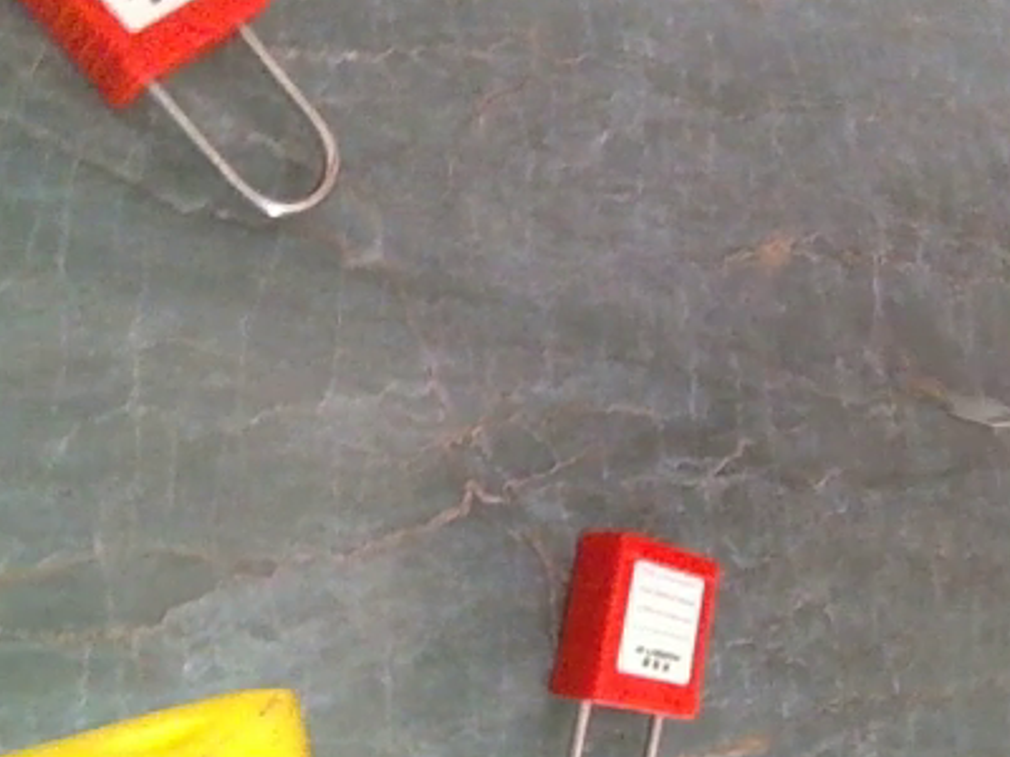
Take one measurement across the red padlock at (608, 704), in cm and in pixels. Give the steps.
Actual span ≈ 3.6 cm
Endpoints: (553, 693), (679, 719)
Apparent span = sqrt((679 - 553)^2 + (719 - 693)^2) = 129 px
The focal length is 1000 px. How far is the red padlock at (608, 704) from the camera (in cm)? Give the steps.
Distance = focal length * actual span / apparent span = 1000 * 3.6 / 129 = 27.9 cm
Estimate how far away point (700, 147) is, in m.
0.340
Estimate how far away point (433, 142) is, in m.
0.269
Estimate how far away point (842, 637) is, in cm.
35.5
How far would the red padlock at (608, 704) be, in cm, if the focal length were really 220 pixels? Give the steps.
Distance = focal length * actual span / apparent span = 220 * 3.6 / 129 = 6.1 cm
